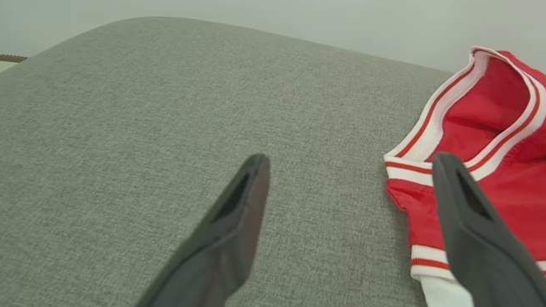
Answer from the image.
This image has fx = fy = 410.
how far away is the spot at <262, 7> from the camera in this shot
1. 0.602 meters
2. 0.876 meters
1.
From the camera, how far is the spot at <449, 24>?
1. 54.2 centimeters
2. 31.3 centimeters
1.
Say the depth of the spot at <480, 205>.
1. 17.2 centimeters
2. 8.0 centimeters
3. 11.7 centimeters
2.
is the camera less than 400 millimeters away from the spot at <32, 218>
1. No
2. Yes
2.
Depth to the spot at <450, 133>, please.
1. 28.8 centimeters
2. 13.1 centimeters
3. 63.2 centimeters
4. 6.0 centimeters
1.
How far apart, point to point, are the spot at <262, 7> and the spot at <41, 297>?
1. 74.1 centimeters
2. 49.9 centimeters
2.
